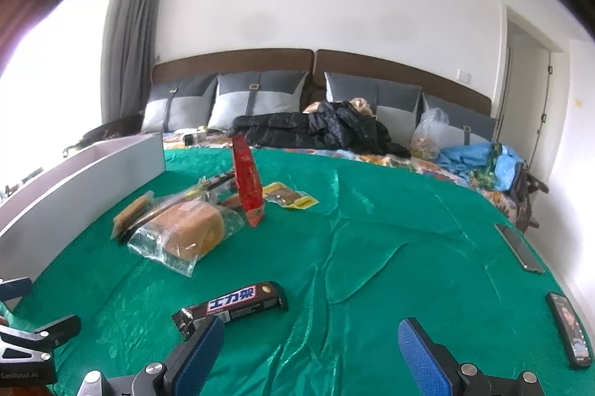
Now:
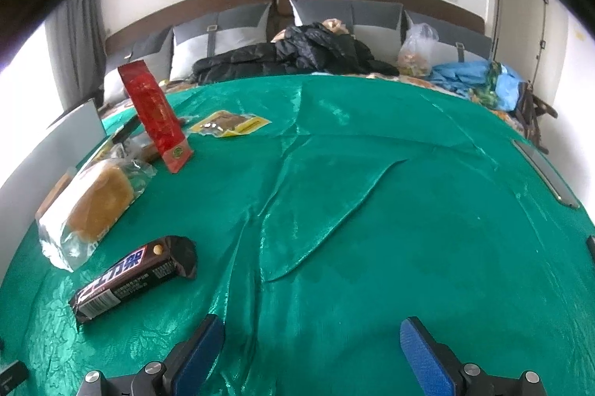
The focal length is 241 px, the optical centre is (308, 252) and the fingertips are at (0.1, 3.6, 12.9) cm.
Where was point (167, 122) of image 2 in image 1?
[256, 189]
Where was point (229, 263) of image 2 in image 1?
[308, 296]
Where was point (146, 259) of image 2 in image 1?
[259, 294]
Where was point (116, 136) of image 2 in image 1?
[210, 184]
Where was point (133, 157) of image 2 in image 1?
[214, 203]
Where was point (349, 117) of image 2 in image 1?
[374, 206]
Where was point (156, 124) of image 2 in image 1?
[248, 188]
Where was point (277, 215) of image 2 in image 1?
[334, 270]
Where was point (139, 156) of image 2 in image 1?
[219, 204]
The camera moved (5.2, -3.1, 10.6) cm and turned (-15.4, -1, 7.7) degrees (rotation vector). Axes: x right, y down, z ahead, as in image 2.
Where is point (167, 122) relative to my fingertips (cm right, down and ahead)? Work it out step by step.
Same point in image 1: (256, 189)
Lens distortion: too large to triangulate
Estimated depth ≈ 17.6 cm
Right of the camera ≈ -13.5 cm
Down from the camera ≈ -12.5 cm
Offset = (right, down, depth) - fingertips = (-13.5, -12.5, 17.6) - (0.1, 3.6, 12.9) = (-13.6, -16.1, 4.7) cm
If I closed now, would that point be between the fingertips? no
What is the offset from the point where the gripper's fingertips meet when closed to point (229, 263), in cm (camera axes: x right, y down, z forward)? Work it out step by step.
Same point in image 1: (308, 296)
Lens distortion: small
With the camera's turn undone = (308, 296) rotated by (15.4, 1, -7.7) degrees = (314, 230)
Shift in x = 314 - 229 = 85 px
Pixels from centre = 314 - 308 = 6 px
Depth = (focal length · move right - pixels from centre · move ahead) / shift = (241 · 5.2 - 6 · 10.6) / 85 = (1253.2 - 63.6) / 85 = 1189.6 / 85 = 14.0 cm
Right of the camera ≈ -4.8 cm
Down from the camera ≈ 0.6 cm
Offset = (right, down, depth) - fingertips = (-4.8, 0.6, 14.0) - (0.1, 3.6, 12.9) = (-4.9, -3.0, 1.1) cm
If I closed now, would that point be between the fingertips? no
